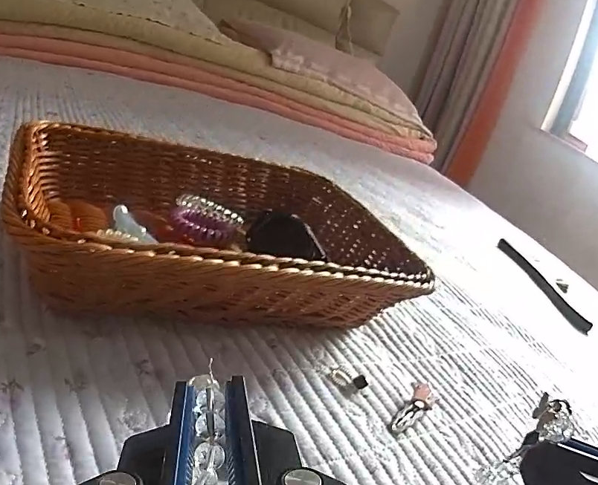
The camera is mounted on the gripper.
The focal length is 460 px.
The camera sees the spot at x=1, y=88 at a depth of 22.6 in.
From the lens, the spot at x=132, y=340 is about 9.0 in away.
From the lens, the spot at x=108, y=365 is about 8.1 in away.
